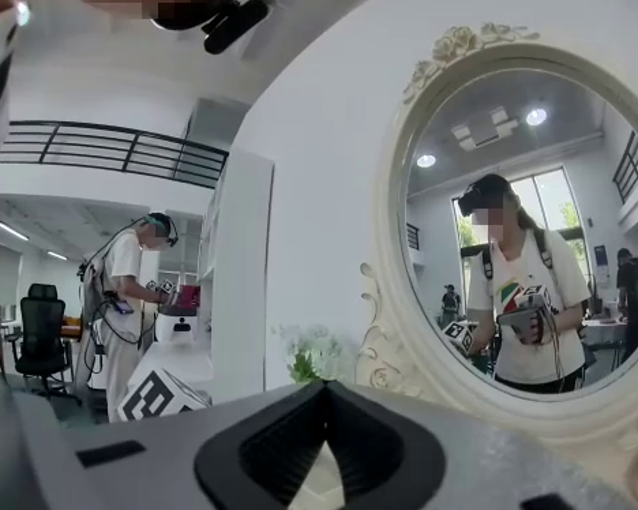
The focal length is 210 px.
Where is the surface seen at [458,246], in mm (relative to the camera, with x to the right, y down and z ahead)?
(232, -19, 303)

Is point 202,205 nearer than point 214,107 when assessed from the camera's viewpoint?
Yes

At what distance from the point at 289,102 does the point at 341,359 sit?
1405 mm

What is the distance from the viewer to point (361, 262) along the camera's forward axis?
0.45 metres

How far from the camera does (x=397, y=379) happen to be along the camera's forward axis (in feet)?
1.00

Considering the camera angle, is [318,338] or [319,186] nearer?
[318,338]

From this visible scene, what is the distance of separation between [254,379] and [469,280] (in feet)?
3.10

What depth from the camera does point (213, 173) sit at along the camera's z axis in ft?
11.21

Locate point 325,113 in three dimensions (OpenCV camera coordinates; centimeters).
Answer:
(2.1, -55.2, 73.4)

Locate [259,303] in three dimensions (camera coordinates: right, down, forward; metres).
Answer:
(-0.282, 0.225, 0.934)

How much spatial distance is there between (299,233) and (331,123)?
41.3cm

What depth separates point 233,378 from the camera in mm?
779

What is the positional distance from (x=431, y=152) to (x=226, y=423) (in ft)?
1.60

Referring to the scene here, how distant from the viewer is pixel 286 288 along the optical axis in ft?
2.50

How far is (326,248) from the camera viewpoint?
0.59 m

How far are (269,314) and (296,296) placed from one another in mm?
272

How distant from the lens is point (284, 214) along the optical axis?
0.89 meters

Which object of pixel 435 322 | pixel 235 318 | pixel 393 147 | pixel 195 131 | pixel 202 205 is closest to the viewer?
pixel 435 322

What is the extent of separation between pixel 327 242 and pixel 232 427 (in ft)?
1.79

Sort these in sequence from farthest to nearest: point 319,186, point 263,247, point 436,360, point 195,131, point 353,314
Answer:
1. point 195,131
2. point 263,247
3. point 319,186
4. point 353,314
5. point 436,360

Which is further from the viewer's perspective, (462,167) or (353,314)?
(353,314)

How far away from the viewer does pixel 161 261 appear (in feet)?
9.03

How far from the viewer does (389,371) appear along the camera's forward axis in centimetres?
31.6
